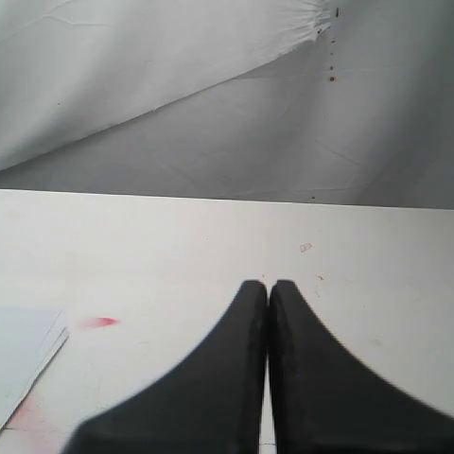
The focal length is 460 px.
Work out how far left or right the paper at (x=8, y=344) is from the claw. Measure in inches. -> left: 8.3 in
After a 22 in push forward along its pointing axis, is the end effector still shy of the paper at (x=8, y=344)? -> nope
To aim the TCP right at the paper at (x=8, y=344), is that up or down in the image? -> down
